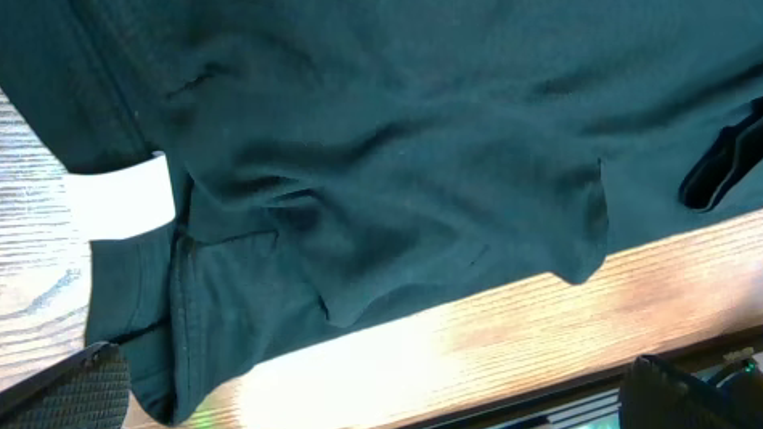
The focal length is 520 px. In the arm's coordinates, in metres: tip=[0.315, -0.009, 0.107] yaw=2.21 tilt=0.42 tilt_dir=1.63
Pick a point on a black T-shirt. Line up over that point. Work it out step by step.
Black T-shirt: pixel (392, 108)
Going straight down, the gripper lands at: (256, 82)
Error right in the picture: about 0.052 m
Error up in the picture: about -0.022 m
Picture right, in the arm's axes = (cos(yaw), sin(yaw)) = (cos(2.21), sin(2.21)) = (-0.597, 0.803)
Picture up, in the arm's axes = (-sin(yaw), cos(yaw)) = (-0.803, -0.597)
Move = error right * picture right + error up * picture up = 0.052 * (-0.597, 0.803) + (-0.022) * (-0.803, -0.597) = (-0.013, 0.055) m
New position = tip + move = (0.315, -0.009) + (-0.013, 0.055) = (0.302, 0.046) m
Distance to move = sqrt((-0.013)^2 + 0.055^2) = 0.057 m
Lined up before the move (within 0.02 m)? 0.057 >= 0.02, so no
